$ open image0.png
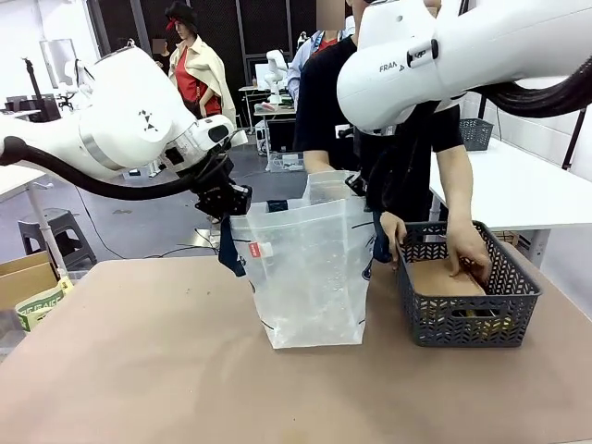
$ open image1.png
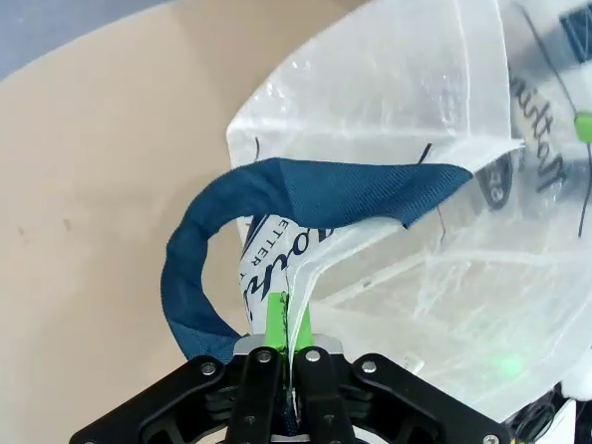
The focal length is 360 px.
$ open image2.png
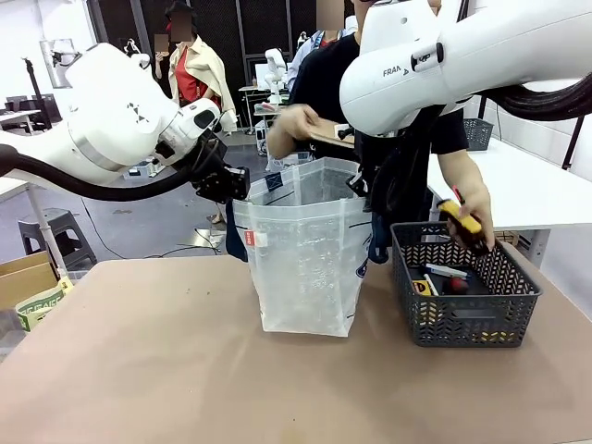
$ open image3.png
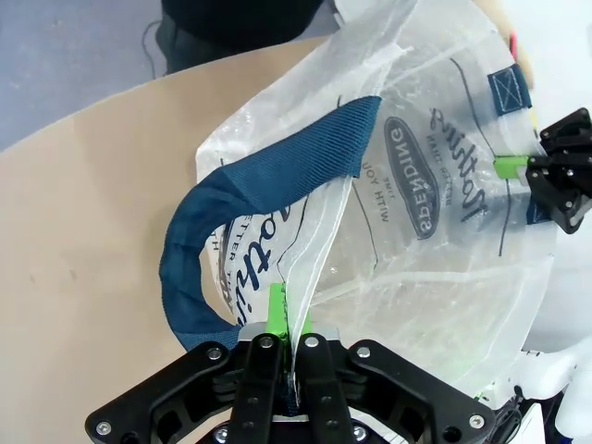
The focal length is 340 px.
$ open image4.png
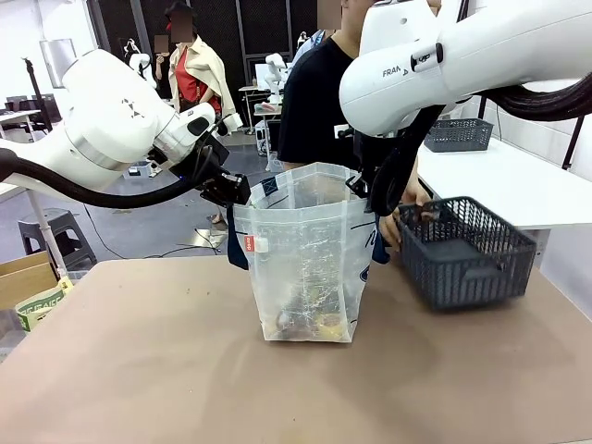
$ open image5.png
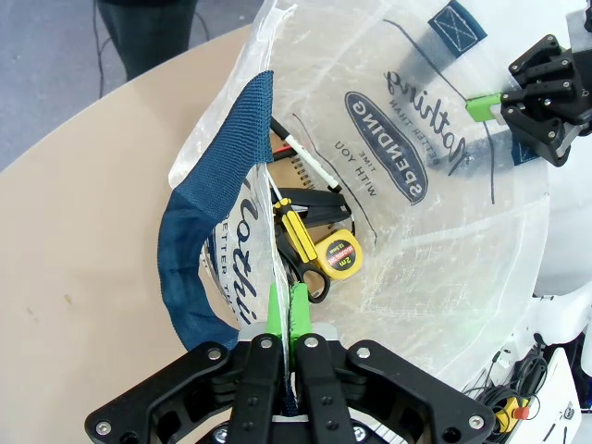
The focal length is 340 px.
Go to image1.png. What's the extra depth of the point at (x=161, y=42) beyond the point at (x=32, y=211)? Approximately 2 inches
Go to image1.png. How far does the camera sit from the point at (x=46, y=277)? Approximately 12 inches
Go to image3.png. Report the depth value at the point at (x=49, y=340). Approximately 12 inches
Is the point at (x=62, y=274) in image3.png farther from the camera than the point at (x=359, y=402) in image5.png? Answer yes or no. Yes
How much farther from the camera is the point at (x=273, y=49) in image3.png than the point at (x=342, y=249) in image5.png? 5 inches
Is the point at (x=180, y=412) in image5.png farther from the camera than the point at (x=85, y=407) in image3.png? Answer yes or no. No
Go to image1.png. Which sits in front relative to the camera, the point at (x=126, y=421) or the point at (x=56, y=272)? The point at (x=126, y=421)
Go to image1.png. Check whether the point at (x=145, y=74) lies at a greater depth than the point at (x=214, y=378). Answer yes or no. Yes
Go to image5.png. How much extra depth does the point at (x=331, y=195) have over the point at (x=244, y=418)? Approximately 13 inches
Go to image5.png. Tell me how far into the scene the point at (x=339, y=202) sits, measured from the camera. Approximately 15 inches
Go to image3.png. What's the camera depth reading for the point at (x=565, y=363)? Approximately 31 inches
